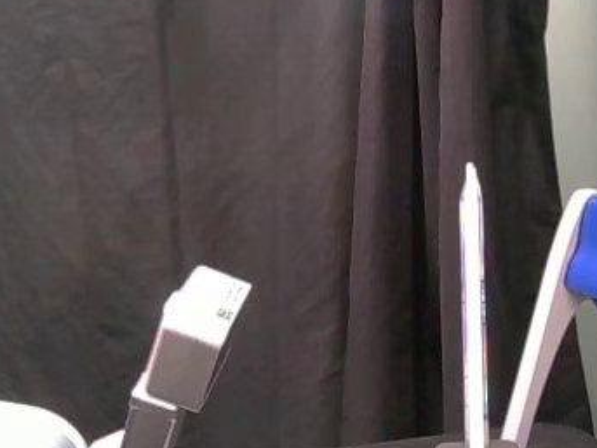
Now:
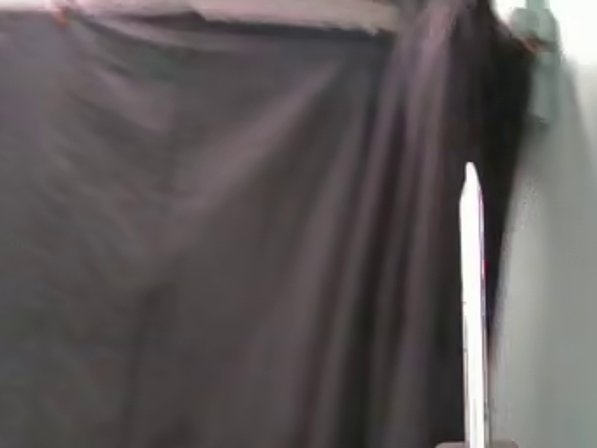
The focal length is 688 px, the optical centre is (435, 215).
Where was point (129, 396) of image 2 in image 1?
[167, 112]
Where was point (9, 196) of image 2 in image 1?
out of view
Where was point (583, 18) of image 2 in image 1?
out of view
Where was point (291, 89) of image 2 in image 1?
out of view
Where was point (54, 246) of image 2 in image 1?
out of view
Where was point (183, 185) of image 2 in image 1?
out of view
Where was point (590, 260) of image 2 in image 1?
out of view
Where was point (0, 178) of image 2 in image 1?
out of view
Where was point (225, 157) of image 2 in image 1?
out of view
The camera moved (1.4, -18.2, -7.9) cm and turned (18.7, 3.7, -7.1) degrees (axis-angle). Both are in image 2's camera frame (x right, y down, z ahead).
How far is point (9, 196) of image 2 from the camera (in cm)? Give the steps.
Match in image 1: out of view, so can't triangulate
Depth ≈ 133.0 cm
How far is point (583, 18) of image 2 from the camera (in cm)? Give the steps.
Match in image 1: out of view, so can't triangulate
Depth ≈ 139.6 cm
